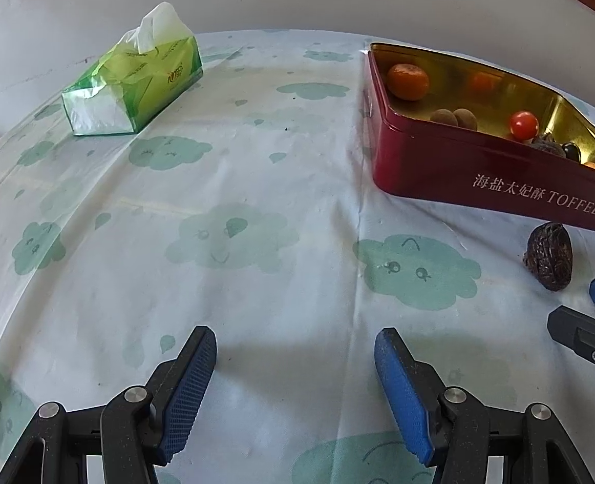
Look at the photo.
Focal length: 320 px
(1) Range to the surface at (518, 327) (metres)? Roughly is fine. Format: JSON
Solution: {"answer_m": 0.12}
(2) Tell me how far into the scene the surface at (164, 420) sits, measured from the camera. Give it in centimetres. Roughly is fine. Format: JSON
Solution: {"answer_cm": 6}
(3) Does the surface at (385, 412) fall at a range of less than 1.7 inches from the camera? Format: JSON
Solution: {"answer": false}
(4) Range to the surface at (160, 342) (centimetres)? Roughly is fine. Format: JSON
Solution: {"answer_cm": 12}
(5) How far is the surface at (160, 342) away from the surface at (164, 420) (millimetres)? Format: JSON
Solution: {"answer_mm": 65}
